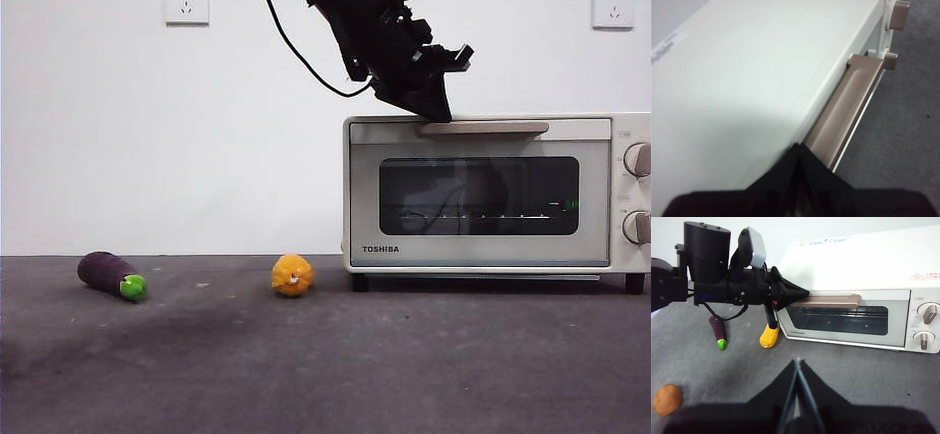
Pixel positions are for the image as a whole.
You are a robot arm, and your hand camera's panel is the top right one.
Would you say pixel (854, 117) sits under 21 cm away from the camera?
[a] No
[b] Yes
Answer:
b
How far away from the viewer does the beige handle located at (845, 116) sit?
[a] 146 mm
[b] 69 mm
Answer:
a
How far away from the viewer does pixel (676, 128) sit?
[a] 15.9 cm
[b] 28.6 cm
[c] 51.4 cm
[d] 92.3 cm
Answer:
a
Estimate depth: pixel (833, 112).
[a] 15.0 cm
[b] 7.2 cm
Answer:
a
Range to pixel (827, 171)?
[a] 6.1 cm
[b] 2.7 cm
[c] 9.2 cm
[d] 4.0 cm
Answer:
c
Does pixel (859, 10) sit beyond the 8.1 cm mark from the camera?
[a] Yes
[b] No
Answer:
a
